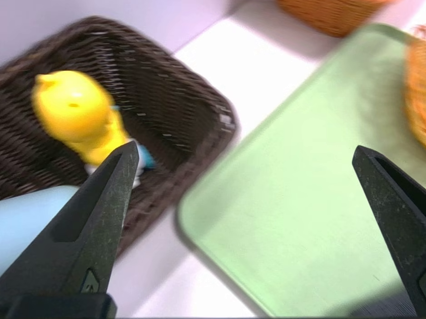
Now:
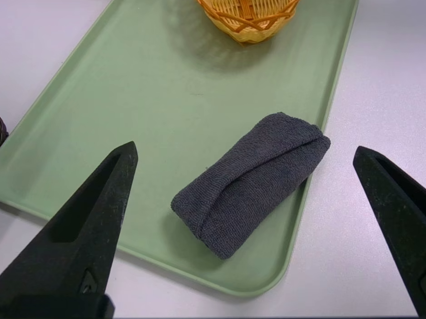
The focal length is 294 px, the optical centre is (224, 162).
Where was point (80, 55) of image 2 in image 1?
[273, 115]
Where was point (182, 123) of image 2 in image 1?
[360, 221]
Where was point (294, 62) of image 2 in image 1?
out of view
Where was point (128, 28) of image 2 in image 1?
[321, 101]
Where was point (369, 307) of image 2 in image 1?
out of view
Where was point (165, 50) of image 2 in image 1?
[354, 137]
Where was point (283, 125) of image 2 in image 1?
out of view
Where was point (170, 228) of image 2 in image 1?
out of view
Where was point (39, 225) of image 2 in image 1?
[210, 269]
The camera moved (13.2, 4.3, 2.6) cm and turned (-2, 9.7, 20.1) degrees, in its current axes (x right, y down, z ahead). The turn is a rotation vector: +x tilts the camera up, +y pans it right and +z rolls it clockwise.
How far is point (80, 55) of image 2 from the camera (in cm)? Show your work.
Match in image 1: (273, 115)
Lens distortion: small
Corrected for the turn = (273, 115) rotated by (2, -9.7, -20.1) degrees = (203, 100)
Parallax in x = 203 - 80 = 123 px
Pixels from centre = 203 - 224 = -21 px
Depth = (focal length * move right - pixels from centre * move ahead) / parallax = (294 * 13.2 - (-21) * 2.6) / 123 = (3880.8 - (-54.6)) / 123 = 3935.4 / 123 = 32.0 cm
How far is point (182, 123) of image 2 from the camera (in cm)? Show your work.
Match in image 1: (360, 221)
Lens distortion: small
Corrected for the turn = (360, 221) rotated by (2, -9.7, -20.1) degrees = (313, 169)
Parallax in x = 313 - 182 = 131 px
Pixels from centre = 313 - 224 = 89 px
Depth = (focal length * move right - pixels from centre * move ahead) / parallax = (294 * 13.2 - 89 * 2.6) / 131 = (3880.8 - 231.4) / 131 = 3649.4 / 131 = 27.9 cm
